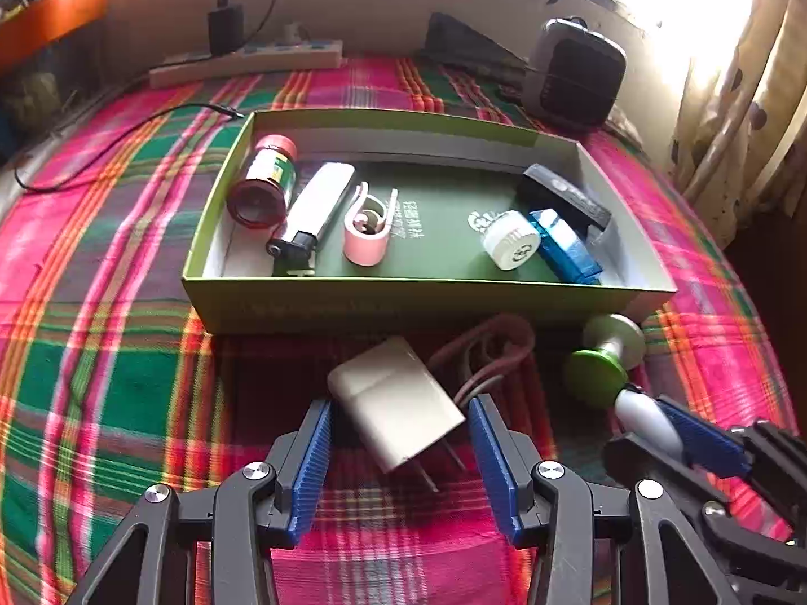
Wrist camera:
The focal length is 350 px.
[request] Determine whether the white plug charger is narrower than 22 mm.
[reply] No
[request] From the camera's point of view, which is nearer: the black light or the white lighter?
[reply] white lighter
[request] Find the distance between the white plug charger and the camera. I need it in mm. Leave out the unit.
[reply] 113
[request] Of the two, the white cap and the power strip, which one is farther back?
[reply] power strip
